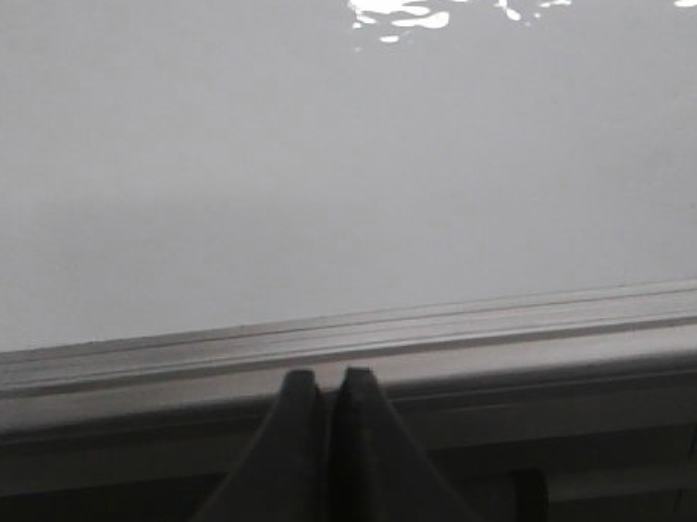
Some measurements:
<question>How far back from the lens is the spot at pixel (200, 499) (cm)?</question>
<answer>Somewhere near 22 cm.</answer>
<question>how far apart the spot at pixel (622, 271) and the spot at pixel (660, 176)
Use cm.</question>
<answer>~3 cm</answer>
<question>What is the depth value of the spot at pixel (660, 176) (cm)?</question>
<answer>The spot at pixel (660, 176) sits about 25 cm away.</answer>
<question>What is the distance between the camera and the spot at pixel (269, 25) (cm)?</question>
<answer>Depth: 24 cm.</answer>
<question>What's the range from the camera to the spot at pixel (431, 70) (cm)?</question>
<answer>24 cm.</answer>
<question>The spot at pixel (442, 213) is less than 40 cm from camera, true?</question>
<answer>Yes</answer>
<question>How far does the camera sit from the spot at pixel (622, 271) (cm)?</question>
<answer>Roughly 24 cm.</answer>
